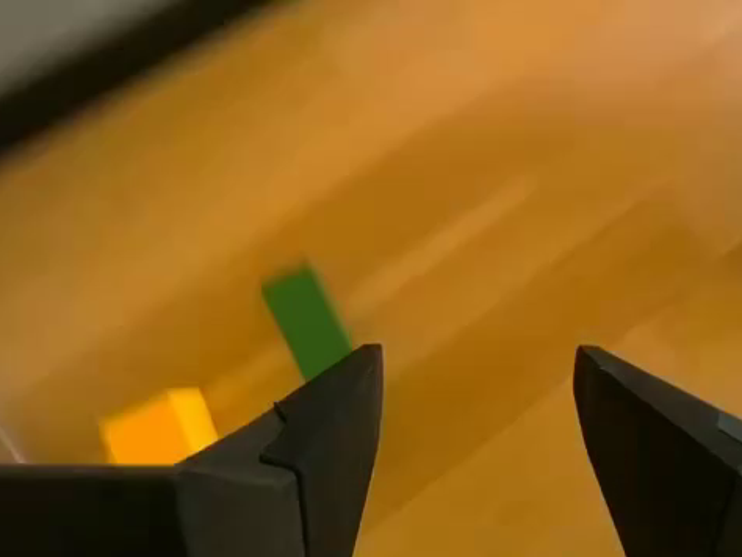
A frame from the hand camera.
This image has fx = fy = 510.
What is the depth gap between the gripper fingertips and the green block near <307, 319>, along the approach direction only?
A) 8 cm B) 12 cm C) 5 cm
=> B) 12 cm
Which side would I find the yellow block near <162, 431> on relative to my fingers, left or right?
A) left B) right
=> A) left
remaining TCP advance to the yellow block near <162, 431>?
A) 7 cm B) 11 cm
=> A) 7 cm
